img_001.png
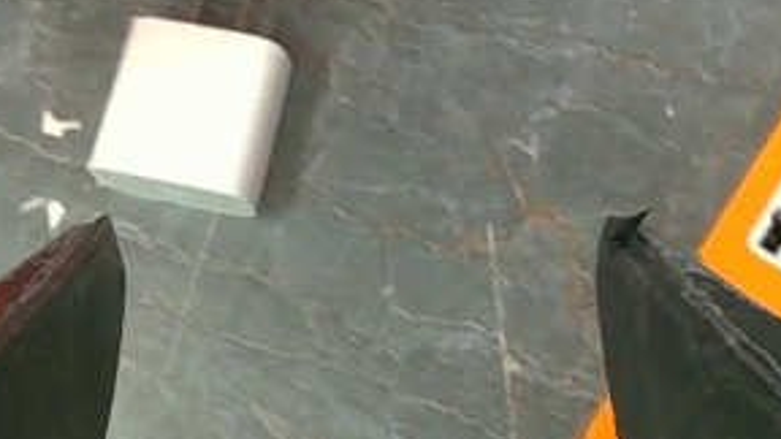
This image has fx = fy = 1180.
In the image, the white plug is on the left.
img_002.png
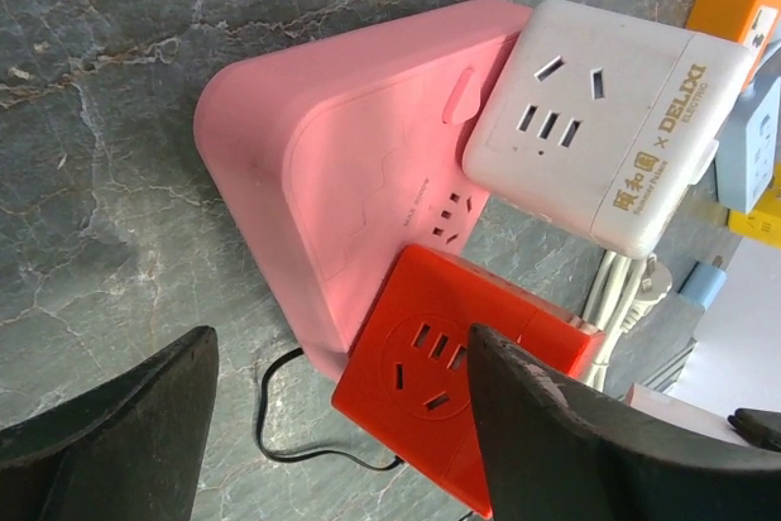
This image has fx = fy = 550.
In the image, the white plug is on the right.
